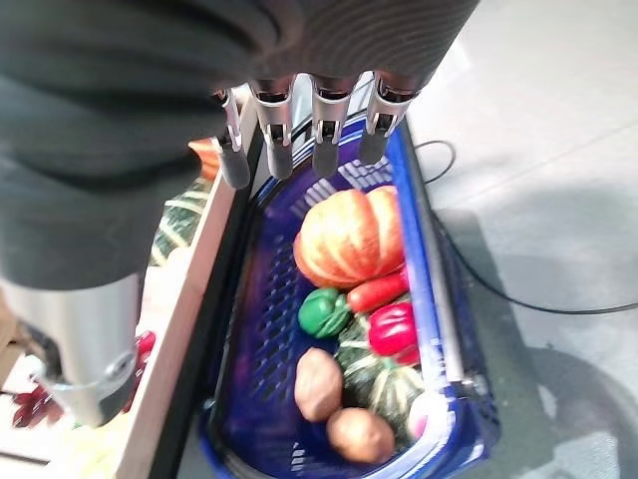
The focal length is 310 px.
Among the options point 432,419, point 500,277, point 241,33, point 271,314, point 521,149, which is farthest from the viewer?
point 521,149

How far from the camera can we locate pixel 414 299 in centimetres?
25.1

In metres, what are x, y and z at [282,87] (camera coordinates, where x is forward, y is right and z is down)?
(0.118, -0.008, -0.063)

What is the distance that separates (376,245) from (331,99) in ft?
1.055

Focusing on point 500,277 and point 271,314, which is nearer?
point 271,314

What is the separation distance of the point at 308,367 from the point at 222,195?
28.5 centimetres

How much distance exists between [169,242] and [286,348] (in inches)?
8.87

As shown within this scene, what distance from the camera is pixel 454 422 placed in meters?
0.204

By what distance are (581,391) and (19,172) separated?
23.13 inches

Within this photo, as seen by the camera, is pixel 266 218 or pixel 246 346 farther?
pixel 266 218

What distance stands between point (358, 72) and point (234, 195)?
18.01 inches

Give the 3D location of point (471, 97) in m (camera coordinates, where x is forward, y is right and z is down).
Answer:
(0.803, 0.422, -0.405)

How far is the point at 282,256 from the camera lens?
547 mm

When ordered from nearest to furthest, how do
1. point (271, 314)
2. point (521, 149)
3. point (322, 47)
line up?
point (322, 47), point (271, 314), point (521, 149)

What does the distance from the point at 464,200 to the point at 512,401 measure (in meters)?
0.391

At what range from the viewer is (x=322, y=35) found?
71mm

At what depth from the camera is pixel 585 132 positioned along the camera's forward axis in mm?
578

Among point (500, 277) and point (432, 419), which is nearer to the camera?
point (432, 419)

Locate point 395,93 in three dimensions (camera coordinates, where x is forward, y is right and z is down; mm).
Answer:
(113, 33, -59)

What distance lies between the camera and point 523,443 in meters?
0.429

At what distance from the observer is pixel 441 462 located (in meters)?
0.209

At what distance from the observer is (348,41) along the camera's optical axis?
0.074 m

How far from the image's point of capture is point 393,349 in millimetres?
386
